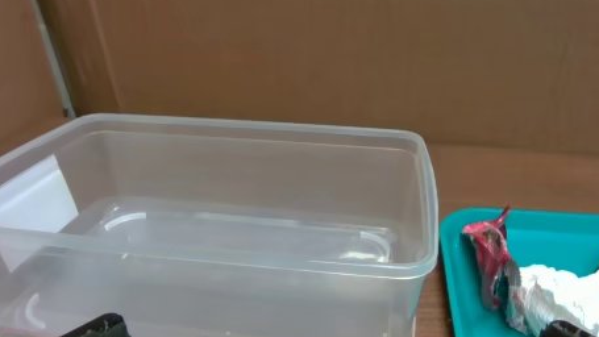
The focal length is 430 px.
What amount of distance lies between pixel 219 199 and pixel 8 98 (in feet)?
1.394

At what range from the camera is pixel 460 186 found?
480 millimetres

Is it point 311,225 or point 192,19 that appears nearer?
point 311,225

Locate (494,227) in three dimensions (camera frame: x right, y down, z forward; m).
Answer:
(0.163, 0.049, 0.344)

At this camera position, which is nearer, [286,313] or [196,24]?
[286,313]

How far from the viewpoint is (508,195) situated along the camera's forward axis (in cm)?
45.9

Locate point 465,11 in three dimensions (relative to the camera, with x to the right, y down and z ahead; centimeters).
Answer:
(20.4, -19.3, 51.6)

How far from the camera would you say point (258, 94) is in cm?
63.3

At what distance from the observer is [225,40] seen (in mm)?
609

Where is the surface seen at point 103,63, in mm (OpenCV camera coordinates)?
(-292, -156, 673)

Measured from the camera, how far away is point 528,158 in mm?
537

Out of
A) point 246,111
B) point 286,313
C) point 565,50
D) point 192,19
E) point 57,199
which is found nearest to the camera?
point 286,313

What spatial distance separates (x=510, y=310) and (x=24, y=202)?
0.377 m

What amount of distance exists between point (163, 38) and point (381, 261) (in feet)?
1.499

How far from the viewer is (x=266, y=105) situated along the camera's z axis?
637 millimetres

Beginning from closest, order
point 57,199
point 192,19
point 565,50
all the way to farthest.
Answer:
point 57,199 → point 565,50 → point 192,19

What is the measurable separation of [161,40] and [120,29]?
63 millimetres

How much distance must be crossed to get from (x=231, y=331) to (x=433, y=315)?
0.488 feet

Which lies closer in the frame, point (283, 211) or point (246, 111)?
point (283, 211)

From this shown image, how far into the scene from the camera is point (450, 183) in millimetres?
487

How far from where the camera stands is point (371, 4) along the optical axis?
1.771ft

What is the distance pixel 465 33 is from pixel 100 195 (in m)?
0.457

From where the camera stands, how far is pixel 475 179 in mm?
491
